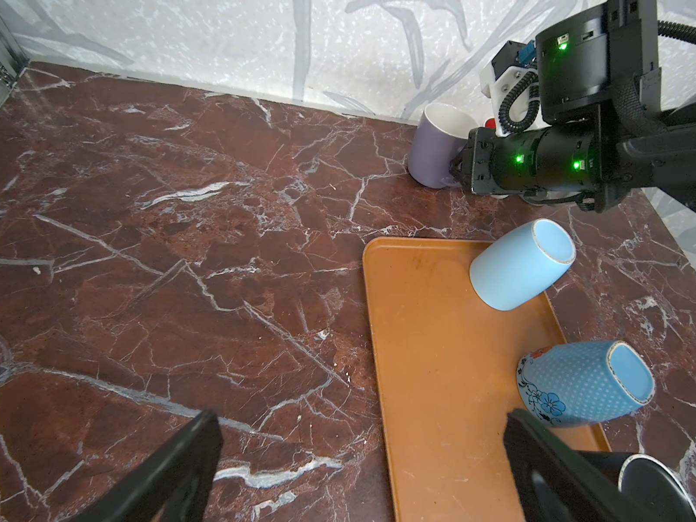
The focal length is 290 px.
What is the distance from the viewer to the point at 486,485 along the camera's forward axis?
0.288m

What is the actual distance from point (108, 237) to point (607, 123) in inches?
18.55

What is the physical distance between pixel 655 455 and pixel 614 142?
38.3 cm

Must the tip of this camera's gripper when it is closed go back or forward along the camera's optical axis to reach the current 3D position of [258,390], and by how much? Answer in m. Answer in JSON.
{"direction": "forward", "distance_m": 0.196}

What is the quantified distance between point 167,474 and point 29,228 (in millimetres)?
377

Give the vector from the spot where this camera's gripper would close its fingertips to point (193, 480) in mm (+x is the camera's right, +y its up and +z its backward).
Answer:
(-47, -7, 10)

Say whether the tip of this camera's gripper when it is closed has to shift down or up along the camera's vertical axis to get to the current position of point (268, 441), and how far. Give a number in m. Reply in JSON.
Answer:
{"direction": "down", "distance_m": 0.104}

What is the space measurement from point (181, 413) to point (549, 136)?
0.401 metres

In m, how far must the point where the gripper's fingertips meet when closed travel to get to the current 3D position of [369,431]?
0.227

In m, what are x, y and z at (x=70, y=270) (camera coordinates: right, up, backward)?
(-0.273, -0.009, -0.304)

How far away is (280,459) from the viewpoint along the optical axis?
0.882ft

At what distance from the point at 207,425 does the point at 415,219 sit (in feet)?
1.270

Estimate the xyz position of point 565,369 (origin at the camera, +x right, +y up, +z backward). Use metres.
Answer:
(0.224, -0.104, -0.289)

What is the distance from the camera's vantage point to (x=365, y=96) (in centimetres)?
52.7

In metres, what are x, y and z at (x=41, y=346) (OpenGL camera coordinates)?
(-0.268, -0.070, -0.272)

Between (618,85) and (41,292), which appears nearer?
(618,85)

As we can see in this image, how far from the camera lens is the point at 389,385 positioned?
313 millimetres

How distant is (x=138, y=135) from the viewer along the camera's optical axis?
0.394 metres

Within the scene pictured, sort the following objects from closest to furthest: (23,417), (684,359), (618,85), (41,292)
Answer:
(618,85) < (23,417) < (41,292) < (684,359)

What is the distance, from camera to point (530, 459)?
7.8cm

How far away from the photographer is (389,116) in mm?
563

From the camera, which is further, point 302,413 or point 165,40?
point 165,40

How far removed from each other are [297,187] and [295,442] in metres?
0.288

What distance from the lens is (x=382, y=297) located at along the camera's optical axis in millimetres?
359

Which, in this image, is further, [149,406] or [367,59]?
[367,59]

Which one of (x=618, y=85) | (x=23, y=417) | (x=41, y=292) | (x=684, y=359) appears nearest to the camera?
(x=618, y=85)

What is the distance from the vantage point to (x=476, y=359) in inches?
13.72
